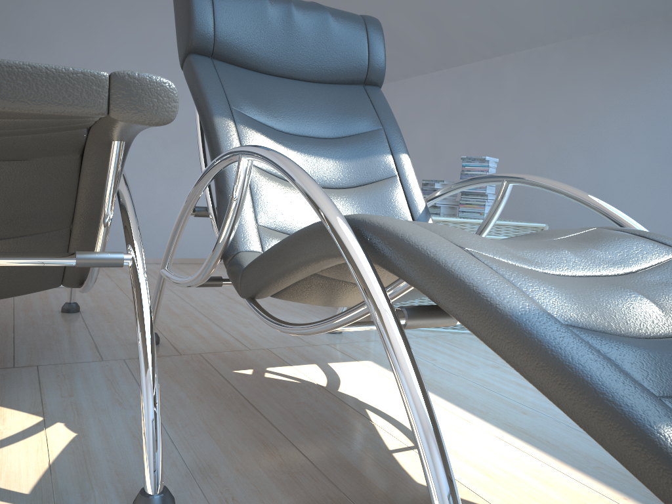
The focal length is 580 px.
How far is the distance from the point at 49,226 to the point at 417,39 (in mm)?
3177

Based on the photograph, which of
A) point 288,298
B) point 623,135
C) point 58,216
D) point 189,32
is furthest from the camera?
point 623,135

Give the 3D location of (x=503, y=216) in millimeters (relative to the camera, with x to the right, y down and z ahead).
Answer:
(1033, -216, 3584)

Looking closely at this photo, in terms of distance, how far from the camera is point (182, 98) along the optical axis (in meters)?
4.13

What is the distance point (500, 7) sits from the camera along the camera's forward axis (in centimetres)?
321

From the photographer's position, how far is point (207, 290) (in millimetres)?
3248

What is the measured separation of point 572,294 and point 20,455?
1117mm

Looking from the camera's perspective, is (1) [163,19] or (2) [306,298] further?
(1) [163,19]

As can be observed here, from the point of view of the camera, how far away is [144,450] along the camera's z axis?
1.02 meters

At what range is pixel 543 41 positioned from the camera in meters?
3.29

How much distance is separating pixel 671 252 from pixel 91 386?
4.79 ft

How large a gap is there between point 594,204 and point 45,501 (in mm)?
1287

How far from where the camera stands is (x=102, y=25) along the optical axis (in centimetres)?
383

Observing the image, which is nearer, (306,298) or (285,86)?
(306,298)

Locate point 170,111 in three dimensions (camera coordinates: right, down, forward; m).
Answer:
(-0.18, -0.15, 0.62)

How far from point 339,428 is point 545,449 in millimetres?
500

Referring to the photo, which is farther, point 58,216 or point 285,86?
point 285,86

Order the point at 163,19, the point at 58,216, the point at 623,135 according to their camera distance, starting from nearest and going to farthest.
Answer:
1. the point at 58,216
2. the point at 623,135
3. the point at 163,19

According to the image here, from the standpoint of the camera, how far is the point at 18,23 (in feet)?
11.8

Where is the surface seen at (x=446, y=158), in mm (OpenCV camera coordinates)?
(772, -653, 4064)

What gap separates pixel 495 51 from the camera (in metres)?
3.60

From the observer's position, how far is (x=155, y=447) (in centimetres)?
102

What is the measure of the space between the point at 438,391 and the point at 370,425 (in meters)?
0.38
